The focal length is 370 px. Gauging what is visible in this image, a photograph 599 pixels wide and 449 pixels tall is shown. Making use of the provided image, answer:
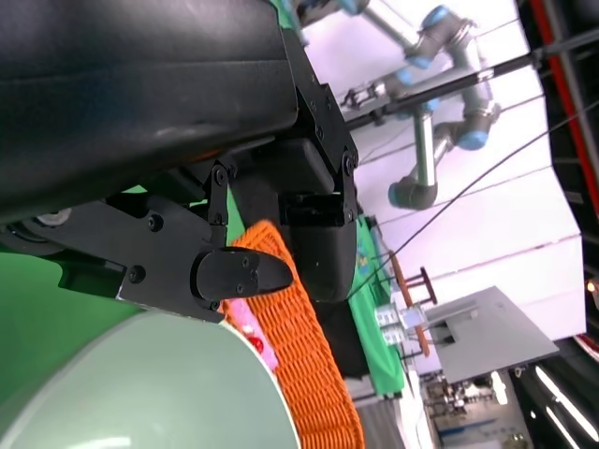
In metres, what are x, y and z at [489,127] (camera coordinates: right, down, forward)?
(0.767, -0.410, 1.518)

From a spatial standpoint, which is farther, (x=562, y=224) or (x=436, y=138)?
(x=562, y=224)

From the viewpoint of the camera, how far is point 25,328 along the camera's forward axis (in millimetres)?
201

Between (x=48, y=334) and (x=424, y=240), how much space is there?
1.954 metres

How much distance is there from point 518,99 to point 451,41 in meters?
0.496

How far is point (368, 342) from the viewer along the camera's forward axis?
3.005 ft

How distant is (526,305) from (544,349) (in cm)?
103.9

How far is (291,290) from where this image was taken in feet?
1.362

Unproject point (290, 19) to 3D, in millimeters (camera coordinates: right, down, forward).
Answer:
(-59, -817, 1436)

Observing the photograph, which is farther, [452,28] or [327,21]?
[327,21]

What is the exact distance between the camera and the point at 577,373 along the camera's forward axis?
4543 millimetres

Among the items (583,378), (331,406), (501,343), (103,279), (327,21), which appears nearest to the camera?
(103,279)

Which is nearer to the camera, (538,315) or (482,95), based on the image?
(482,95)

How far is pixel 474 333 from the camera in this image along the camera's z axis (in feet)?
4.466

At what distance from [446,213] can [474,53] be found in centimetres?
78.6

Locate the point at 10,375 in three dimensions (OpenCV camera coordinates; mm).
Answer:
(-152, 77, 186)

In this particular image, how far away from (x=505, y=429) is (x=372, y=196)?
14.648 feet

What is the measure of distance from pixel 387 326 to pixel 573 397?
17.098 feet

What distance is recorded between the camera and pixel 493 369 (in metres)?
1.163

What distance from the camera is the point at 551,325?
2102mm

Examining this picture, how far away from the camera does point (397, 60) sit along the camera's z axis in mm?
1805

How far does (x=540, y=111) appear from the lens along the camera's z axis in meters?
1.704

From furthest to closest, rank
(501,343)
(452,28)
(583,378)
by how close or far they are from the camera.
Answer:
1. (583,378)
2. (452,28)
3. (501,343)
